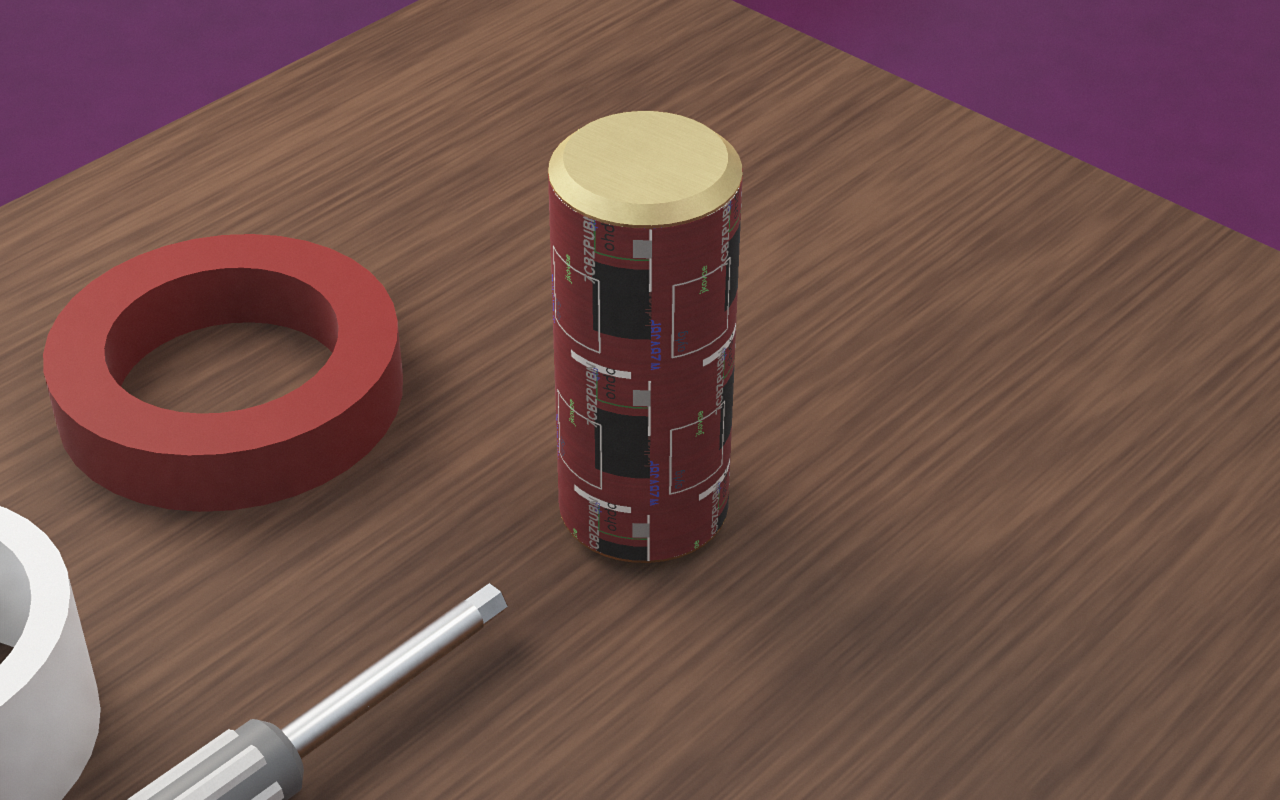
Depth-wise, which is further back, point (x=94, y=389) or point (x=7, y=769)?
point (x=94, y=389)

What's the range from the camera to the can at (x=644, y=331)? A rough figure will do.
22 inches

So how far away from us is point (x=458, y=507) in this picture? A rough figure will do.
25 inches

